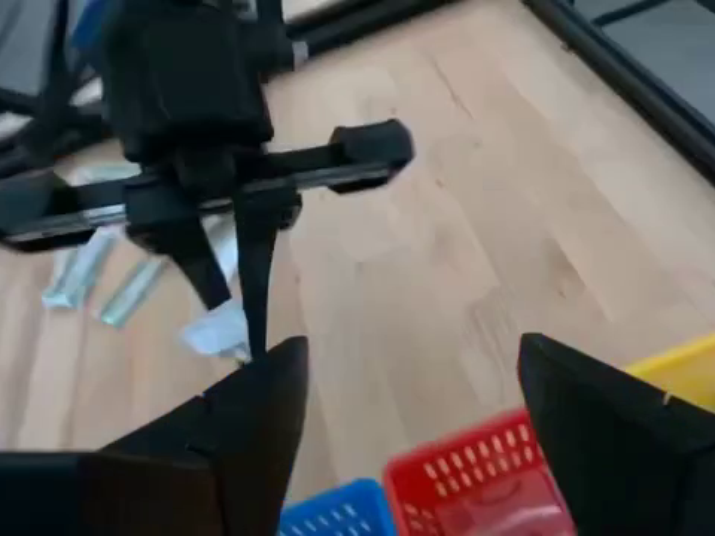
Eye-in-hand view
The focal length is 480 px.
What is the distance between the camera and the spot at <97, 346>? It's roughly 39.5 cm from the lens.
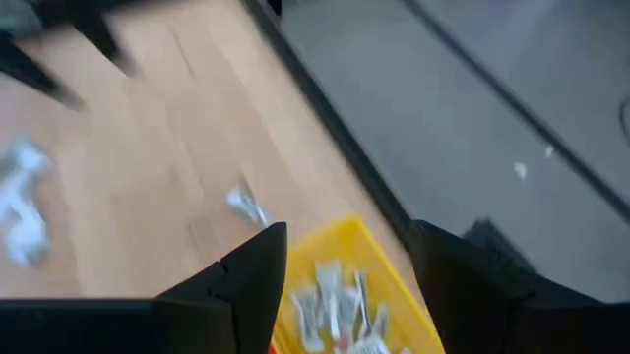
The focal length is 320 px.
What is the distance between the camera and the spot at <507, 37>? It's roughly 171.4 cm from the lens.
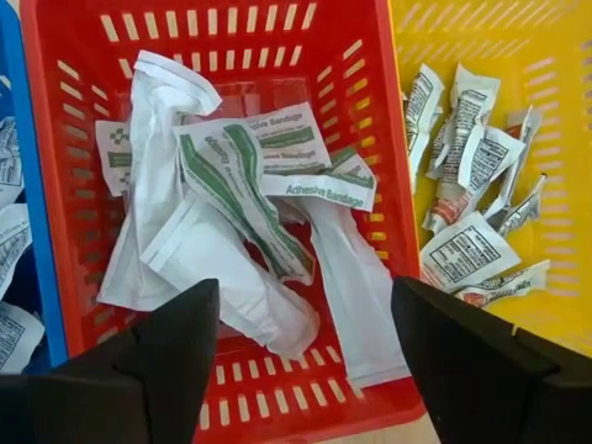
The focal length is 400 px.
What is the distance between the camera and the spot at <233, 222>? It's roughly 14.4 cm from the lens.
